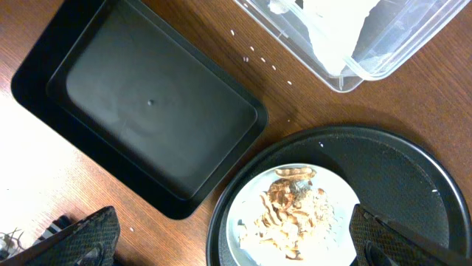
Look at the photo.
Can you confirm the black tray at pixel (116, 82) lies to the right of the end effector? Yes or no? no
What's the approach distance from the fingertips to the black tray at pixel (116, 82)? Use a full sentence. The along-axis distance from the fingertips to the black tray at pixel (116, 82) works out to 249mm.
